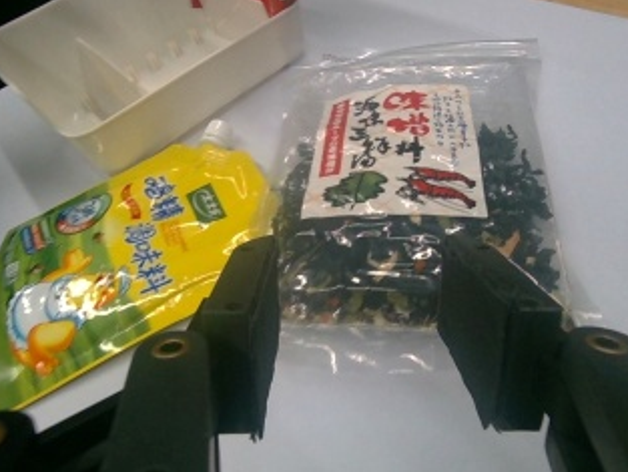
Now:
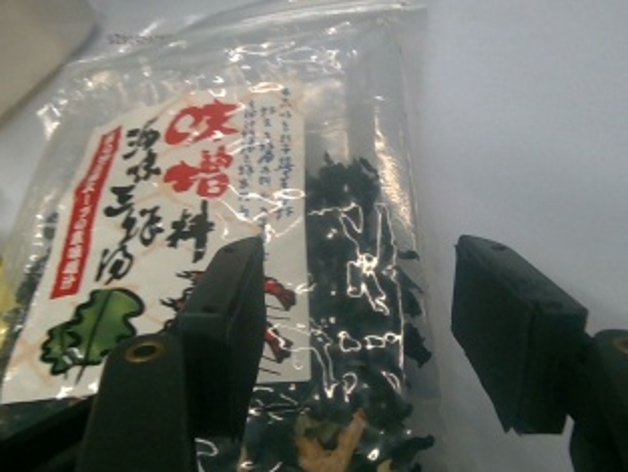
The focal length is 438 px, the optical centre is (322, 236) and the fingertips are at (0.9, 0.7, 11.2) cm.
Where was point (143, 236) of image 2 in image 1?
[379, 149]
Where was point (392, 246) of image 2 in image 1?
[528, 167]
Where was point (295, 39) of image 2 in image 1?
[460, 66]
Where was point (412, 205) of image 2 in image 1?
[540, 150]
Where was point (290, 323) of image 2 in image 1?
[473, 194]
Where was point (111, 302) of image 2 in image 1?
[365, 177]
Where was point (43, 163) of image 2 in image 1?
[292, 116]
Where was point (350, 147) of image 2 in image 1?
[498, 121]
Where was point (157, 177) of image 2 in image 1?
[381, 124]
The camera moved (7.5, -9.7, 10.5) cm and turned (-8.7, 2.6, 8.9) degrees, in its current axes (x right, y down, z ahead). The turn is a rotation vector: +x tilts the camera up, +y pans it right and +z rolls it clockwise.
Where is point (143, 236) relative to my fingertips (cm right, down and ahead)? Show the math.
Same point in image 1: (379, 149)
Lens distortion: small
Corrected for the turn = (379, 149) rotated by (8.7, -2.6, -8.9) degrees = (341, 71)
Parallax in x = 341 − 143 = 198 px
Pixels from centre = 341 − 322 = 19 px
Depth = (focal length × move right − pixels from centre × move ahead) / parallax = (438 × 7.5 − 19 × 10.5) / 198 = (3285 − 199.5) / 198 = 3085.5 / 198 = 15.6 cm
Right of the camera = (x − centre x) × depth / focal length = (143 − 322) × 15.6 / 438 = -6.4 cm
Down from the camera = (y − centre y) × depth / focal length = (236 − 236) × 15.6 / 438 = 0.0 cm
Offset = (right, down, depth) − fingertips = (-6.4, 0.0, 15.6) − (0.9, 0.7, 11.2) = (-7.3, -0.7, 4.4) cm
If I closed now, would that point be between the fingertips? no
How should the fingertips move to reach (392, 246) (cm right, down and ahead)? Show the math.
Same point in image 1: (528, 167)
Lens distortion: small
Corrected for the turn = (528, 167) rotated by (8.7, -2.6, -8.9) degrees = (494, 68)
Parallax in y = 68 − 246 = -178 px
Pixels from centre = 68 − 236 = -168 px
Depth = (focal length × move down − pixels from centre × move ahead) / parallax = (438 × (-9.7) − (-168) × 10.5) / (-178) = (-4248.6 − (-1764)) / (-178) = -2484.6 / (-178) = 14.0 cm
Right of the camera = (x − centre x) × depth / focal length = (392 − 322) × 14.0 / 438 = 2.2 cm
Down from the camera = (y − centre y) × depth / focal length = (246 − 236) × 14.0 / 438 = 0.3 cm
Offset = (right, down, depth) − fingertips = (2.2, 0.3, 14.0) − (0.9, 0.7, 11.2) = (1.3, -0.4, 2.8) cm
If I closed now, would that point be between the fingertips? no
